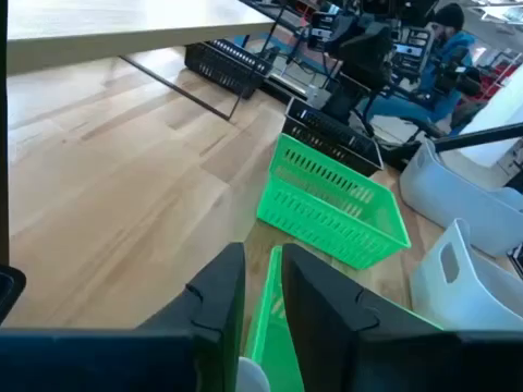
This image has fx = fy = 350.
Prompt: Say whether the arm needs to shift left or right to align with the green basket located at (363, 224).
Response: Right

Prompt: how far ahead along the gripper direction is the green basket located at (363, 224)
In metres, please. Roughly is fine.
Response: ~0.20m

